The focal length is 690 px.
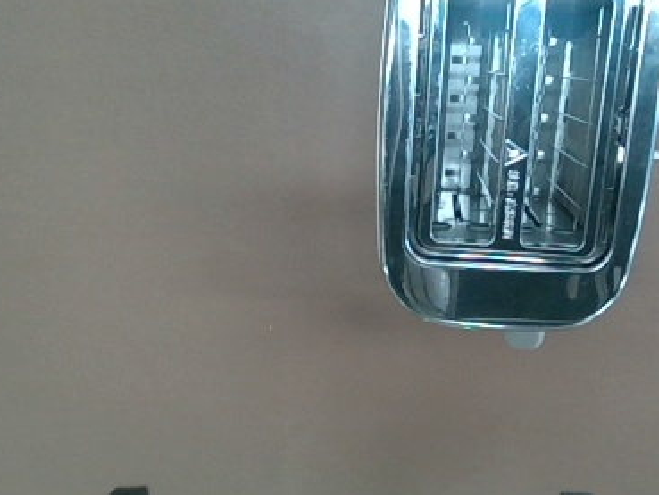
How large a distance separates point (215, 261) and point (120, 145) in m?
0.124

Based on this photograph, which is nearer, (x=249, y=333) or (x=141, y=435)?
(x=249, y=333)

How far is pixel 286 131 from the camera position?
0.576m

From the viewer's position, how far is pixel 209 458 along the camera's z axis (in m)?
0.664

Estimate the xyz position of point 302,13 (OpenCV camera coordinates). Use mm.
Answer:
(-20, -184, 550)

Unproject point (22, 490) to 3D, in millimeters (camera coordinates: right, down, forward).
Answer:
(-296, 236, 700)

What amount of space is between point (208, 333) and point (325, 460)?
0.162 meters

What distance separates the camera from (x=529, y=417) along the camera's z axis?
611 mm

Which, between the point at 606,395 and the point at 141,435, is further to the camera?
the point at 141,435

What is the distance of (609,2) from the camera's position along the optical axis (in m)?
0.356

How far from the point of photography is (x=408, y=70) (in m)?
0.379

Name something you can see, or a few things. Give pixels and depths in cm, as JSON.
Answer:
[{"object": "toaster", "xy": [524, 174], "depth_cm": 38.2}]

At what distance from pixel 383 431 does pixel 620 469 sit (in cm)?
22.4

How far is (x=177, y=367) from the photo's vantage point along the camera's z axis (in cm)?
64.4

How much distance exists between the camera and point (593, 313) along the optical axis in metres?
0.396

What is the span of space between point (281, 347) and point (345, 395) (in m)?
0.073

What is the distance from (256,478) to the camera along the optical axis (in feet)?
2.178

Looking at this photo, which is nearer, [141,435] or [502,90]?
[502,90]
